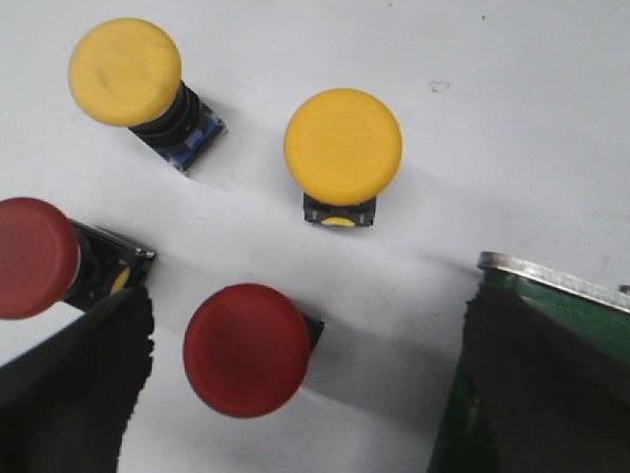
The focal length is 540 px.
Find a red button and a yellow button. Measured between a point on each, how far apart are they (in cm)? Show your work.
Red button: at (247, 342), depth ≈ 16.2 cm
Yellow button: at (125, 64), depth ≈ 18.1 cm
Offset across the image ≈ 9.8 cm
Depth offset = 18.1 − 16.2 = 1.9 cm
Total distance = √(offset across the image² + depth offset²) = √(9.8² + 1.9²) = 10.0 cm
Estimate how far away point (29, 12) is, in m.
0.270
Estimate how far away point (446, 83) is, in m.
0.253
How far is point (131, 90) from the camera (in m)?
0.180
